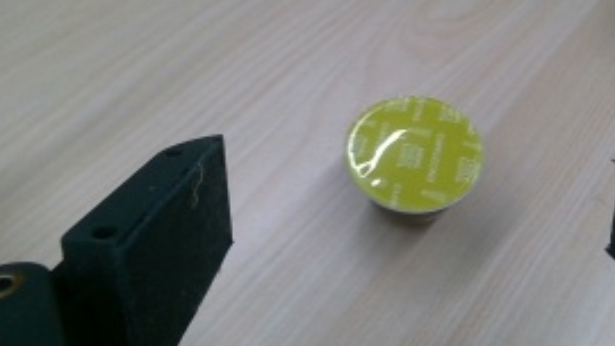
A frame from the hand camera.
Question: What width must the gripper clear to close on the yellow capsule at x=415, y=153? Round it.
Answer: about 5 centimeters

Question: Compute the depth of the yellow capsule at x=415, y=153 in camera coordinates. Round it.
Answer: about 19 centimeters

